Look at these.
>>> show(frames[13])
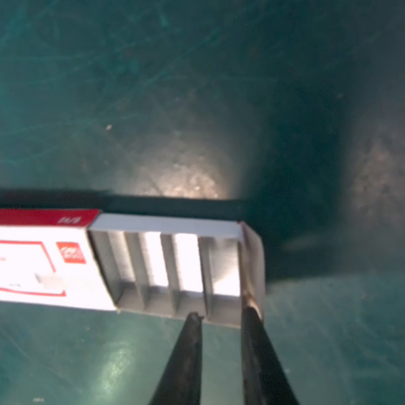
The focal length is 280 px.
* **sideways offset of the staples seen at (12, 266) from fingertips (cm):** left 7.8
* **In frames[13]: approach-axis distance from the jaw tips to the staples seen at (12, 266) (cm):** 1.8
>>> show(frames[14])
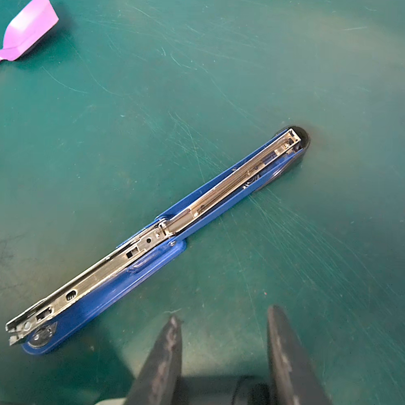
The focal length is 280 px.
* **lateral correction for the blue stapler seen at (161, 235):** left
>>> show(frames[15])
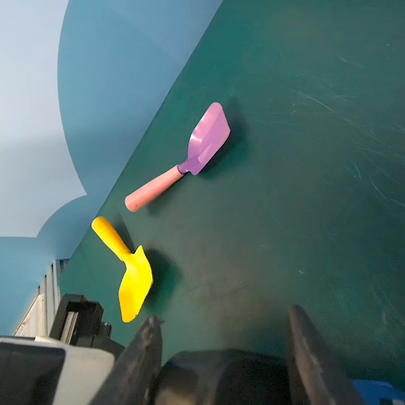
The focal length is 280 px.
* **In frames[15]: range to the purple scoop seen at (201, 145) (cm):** 36.8
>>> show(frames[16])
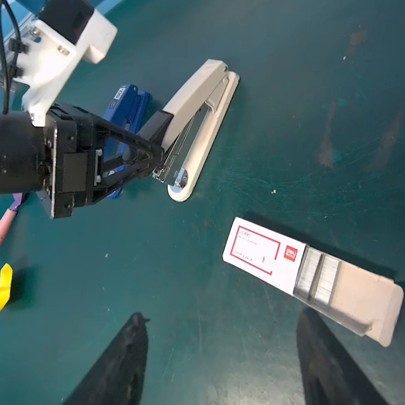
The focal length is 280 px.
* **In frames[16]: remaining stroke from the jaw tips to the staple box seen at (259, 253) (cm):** 11.9
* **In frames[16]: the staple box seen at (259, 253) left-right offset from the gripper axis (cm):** right 3.9
